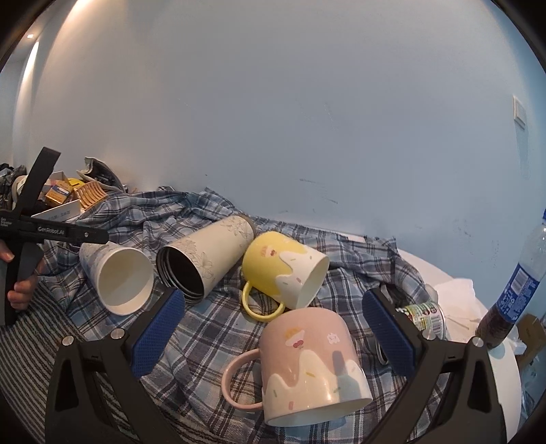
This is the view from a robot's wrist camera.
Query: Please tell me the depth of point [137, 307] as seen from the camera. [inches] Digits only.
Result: 8.6
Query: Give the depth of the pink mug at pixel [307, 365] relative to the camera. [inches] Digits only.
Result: 4.6
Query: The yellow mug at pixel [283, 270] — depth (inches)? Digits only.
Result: 9.3
